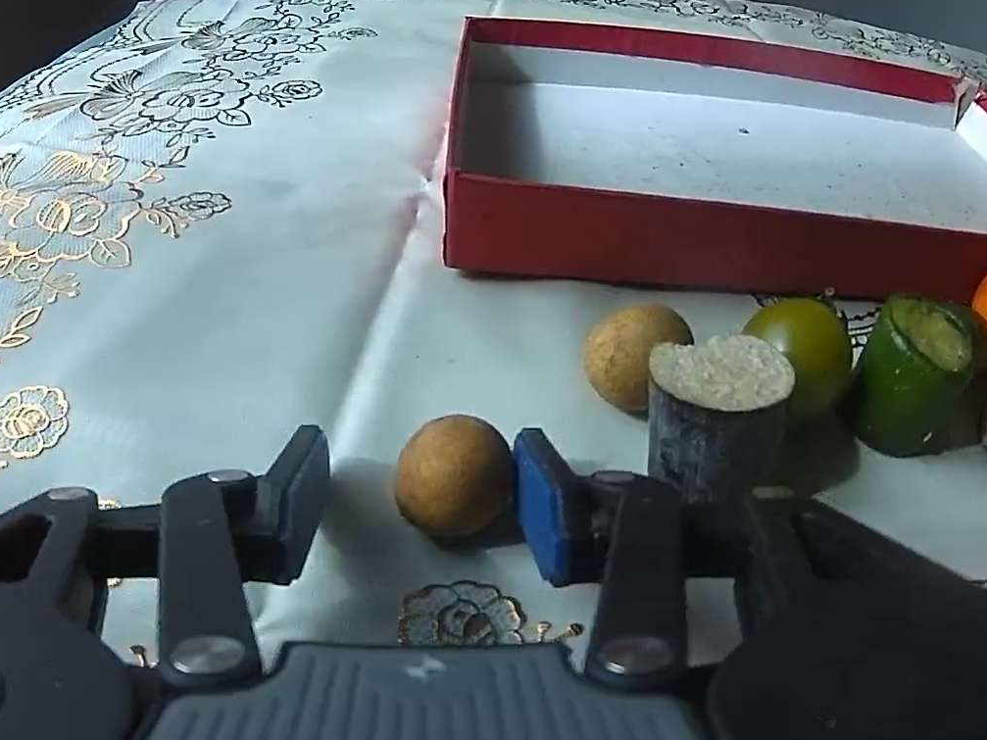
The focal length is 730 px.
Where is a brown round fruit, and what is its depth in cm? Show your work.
Pixel: (452, 468)
Opposite edges: (453, 415), (453, 538)
Size in the image = 538 − 415 = 123 px
True size ≈ 2.6 cm
Distance = focal length × true size / size in the image = 730 × 2.6 / 123 = 15.4 cm
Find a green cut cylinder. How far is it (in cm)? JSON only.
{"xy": [914, 367], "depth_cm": 15.5}
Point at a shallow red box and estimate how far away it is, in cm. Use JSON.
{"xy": [616, 154], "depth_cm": 30.5}
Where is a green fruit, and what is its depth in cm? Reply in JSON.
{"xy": [806, 331], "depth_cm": 16.7}
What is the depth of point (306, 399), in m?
0.188
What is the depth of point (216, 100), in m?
0.359
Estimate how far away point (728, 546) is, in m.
0.087
